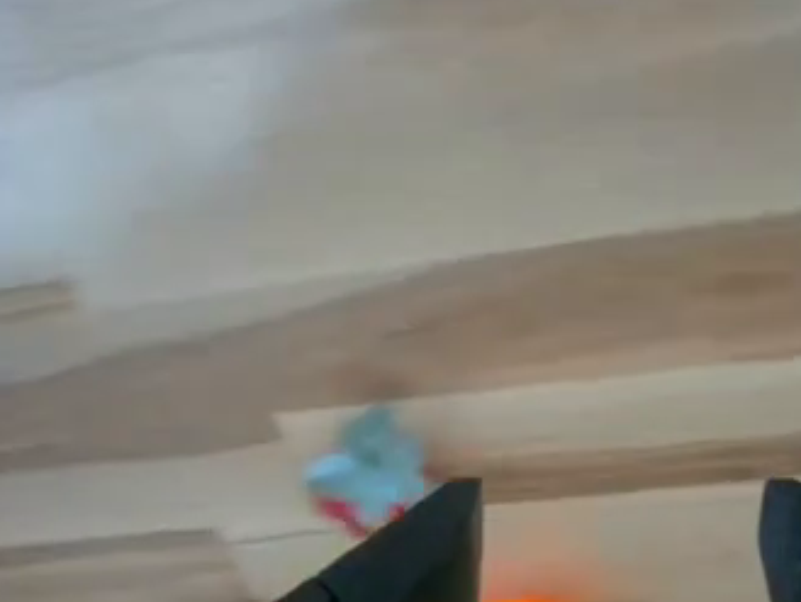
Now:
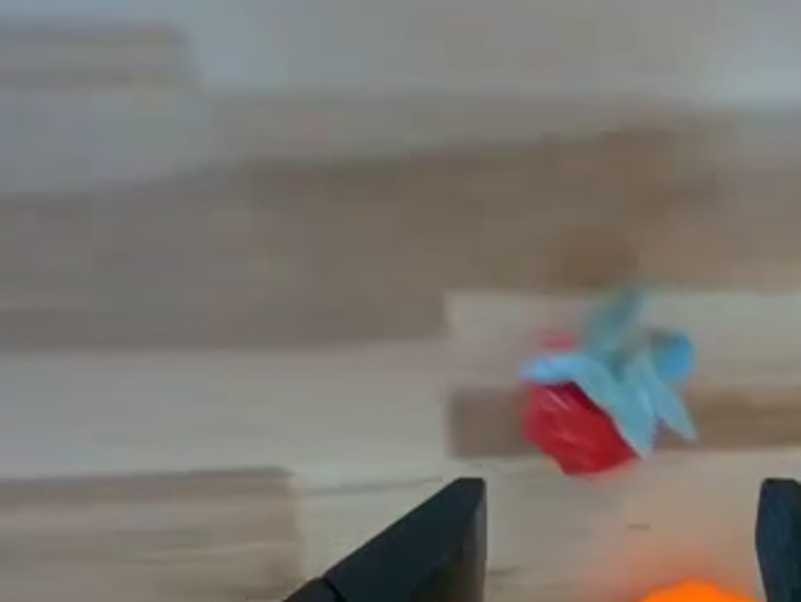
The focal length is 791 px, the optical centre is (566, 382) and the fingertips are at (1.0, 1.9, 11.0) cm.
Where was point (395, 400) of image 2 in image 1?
[260, 482]
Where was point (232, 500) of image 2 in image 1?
[191, 548]
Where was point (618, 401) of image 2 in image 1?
[369, 486]
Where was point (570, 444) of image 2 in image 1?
[338, 520]
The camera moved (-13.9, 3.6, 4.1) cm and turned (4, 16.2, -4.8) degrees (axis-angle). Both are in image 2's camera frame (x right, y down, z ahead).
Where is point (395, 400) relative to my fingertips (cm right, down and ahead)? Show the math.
In image 1: (260, 482)
Lens distortion: small
With the camera's turn undone = (260, 482) rotated by (-4, -16.2, 4.8) degrees = (-55, 520)
Shift in x = -55 − 395 = -450 px
Pixels from centre = -55 − 566 = -621 px
Depth = (focal length × move right − pixels from centre × move ahead) / shift = (791 × (-13.9) − (-621) × 4.1) / (-450) = (-10994.9 − (-2546.1)) / (-450) = -8448.8 / (-450) = 18.8 cm
Right of the camera = (x − centre x) × depth / focal length = (395 − 566) × 18.8 / 791 = -4.1 cm
Down from the camera = (y − centre y) × depth / focal length = (400 − 382) × 18.8 / 791 = 0.4 cm
From the fingertips = (right, down, depth) − fingertips = (-4.1, 0.4, 18.8) − (1.0, 1.9, 11.0) = (-5.1, -1.5, 7.8) cm
Between the fingers? no
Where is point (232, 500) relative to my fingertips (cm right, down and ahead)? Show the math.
In image 1: (191, 548)
Lens distortion: small
With the camera's turn undone = (191, 548) rotated by (-4, -16.2, 4.8) degrees = (-166, 599)
Shift in x = -166 − 232 = -398 px
Pixels from centre = -166 − 566 = -732 px
Depth = (focal length × move right − pixels from centre × move ahead) / shift = (791 × (-13.9) − (-732) × 4.1) / (-398) = (-10994.9 − (-3001.2)) / (-398) = -7993.7 / (-398) = 20.1 cm
Right of the camera = (x − centre x) × depth / focal length = (232 − 566) × 20.1 / 791 = -8.5 cm
Down from the camera = (y − centre y) × depth / focal length = (500 − 382) × 20.1 / 791 = 3.0 cm
From the fingertips = (right, down, depth) − fingertips = (-8.5, 3.0, 20.1) − (1.0, 1.9, 11.0) = (-9.5, 1.1, 9.1) cm
Between the fingers? no
